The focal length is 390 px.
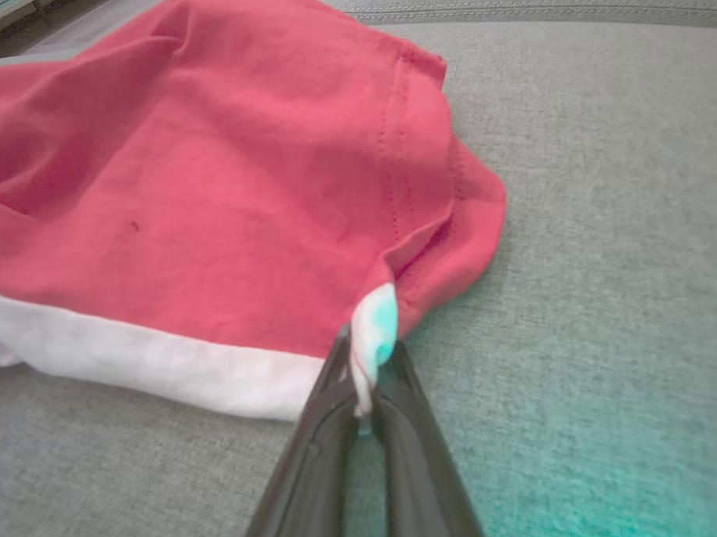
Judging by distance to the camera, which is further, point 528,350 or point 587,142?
point 587,142

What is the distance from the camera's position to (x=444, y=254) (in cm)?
10.5

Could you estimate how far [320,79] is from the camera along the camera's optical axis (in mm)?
118

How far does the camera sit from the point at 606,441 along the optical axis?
0.08 metres

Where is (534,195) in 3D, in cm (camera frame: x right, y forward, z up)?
(5.5, 12.1, 2.3)

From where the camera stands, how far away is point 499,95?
0.16m

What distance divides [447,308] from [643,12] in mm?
402

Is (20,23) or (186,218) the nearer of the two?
(186,218)

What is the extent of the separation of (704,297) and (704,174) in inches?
2.03

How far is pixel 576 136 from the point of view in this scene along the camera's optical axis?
0.455ft

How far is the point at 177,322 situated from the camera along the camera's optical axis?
0.321ft

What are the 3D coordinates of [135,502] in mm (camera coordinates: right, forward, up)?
(-50, 81, -52)

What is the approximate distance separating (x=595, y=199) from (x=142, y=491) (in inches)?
5.70

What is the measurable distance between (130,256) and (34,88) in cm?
7.1

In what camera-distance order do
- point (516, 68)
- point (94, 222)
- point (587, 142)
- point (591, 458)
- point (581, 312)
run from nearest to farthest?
point (591, 458)
point (581, 312)
point (94, 222)
point (587, 142)
point (516, 68)

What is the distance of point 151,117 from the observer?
13.6cm

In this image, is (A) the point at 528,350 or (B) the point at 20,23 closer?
(A) the point at 528,350

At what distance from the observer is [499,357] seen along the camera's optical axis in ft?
0.29

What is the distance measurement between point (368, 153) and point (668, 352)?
87 mm

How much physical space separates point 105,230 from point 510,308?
11.5 centimetres

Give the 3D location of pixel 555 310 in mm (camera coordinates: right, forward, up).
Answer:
(50, 96, -11)

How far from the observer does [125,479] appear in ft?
0.28

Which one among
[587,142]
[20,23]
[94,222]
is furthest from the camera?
[20,23]
